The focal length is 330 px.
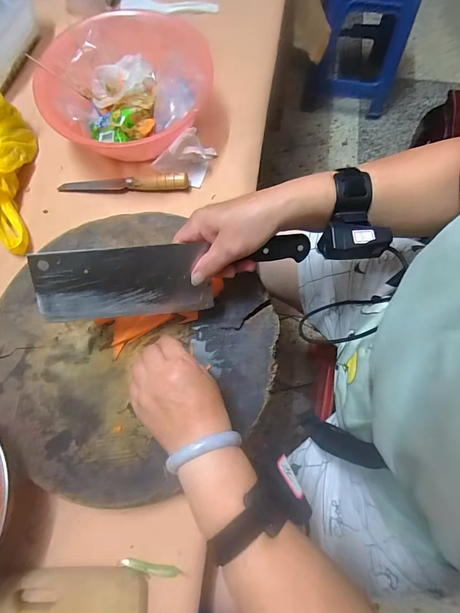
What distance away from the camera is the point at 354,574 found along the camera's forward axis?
0.412 m

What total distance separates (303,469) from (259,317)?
24.3 cm

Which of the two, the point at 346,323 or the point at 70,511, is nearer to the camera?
the point at 70,511

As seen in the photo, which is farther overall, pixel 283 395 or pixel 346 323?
pixel 283 395

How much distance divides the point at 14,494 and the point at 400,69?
199.0 centimetres

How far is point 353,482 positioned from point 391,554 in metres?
0.079

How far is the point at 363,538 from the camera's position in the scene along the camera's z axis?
408mm

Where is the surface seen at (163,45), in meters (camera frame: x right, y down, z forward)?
(-0.107, -0.423, 0.508)

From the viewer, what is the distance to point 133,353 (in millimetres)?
411

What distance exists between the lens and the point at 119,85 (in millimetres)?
500

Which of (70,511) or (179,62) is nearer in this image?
(70,511)

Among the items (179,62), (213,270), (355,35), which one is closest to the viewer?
(213,270)

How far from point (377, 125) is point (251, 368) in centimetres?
148.8

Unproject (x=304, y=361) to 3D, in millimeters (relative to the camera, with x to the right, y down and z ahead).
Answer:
(257, 190, 1143)

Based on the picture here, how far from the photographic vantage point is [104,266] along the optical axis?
1.096 feet

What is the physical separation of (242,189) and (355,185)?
24.0 cm

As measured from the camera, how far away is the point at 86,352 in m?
0.415

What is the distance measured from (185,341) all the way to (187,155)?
0.283m

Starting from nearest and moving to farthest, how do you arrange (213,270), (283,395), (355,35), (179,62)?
(213,270) → (179,62) → (283,395) → (355,35)

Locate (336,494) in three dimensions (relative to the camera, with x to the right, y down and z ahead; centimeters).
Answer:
(13.8, 24.3, 43.6)

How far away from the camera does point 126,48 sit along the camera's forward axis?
1.689ft

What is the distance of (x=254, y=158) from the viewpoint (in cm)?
54.4

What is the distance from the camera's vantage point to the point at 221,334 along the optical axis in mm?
416
